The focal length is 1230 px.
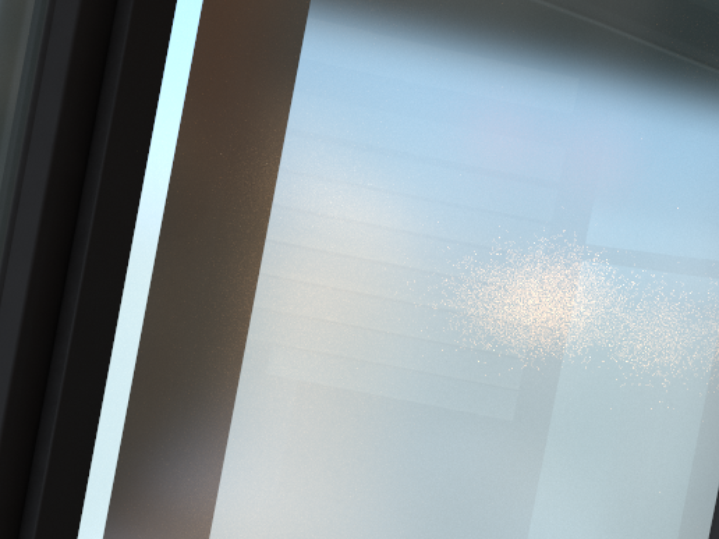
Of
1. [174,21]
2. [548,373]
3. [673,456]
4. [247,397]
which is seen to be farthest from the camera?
[174,21]

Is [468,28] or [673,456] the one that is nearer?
[673,456]

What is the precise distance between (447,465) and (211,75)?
33 centimetres

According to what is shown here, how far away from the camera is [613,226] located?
0.69 m

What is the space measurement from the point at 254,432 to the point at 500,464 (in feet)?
0.62

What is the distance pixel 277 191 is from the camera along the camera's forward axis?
33.0 inches

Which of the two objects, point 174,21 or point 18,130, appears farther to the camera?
point 174,21

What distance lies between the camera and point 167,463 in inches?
33.7

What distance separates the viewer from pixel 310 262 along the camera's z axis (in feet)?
2.68

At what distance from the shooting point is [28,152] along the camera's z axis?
79cm

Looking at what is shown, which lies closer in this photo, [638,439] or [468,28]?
[638,439]

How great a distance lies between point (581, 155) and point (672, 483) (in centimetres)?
20

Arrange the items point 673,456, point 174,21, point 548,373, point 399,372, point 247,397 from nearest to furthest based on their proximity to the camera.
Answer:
1. point 673,456
2. point 548,373
3. point 399,372
4. point 247,397
5. point 174,21

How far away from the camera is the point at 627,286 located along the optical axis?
68 centimetres

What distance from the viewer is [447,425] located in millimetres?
739

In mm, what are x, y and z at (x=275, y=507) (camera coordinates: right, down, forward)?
(-55, 157, 807)

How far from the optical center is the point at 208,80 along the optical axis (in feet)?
2.89

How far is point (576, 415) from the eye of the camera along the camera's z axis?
0.69 metres

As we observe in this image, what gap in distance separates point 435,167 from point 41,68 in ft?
0.82

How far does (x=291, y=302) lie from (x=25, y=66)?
0.22 metres

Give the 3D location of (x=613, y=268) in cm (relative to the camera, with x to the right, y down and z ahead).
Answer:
(14, 0, 69)

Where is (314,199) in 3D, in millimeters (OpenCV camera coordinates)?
(-29, -45, 823)

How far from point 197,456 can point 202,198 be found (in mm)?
178
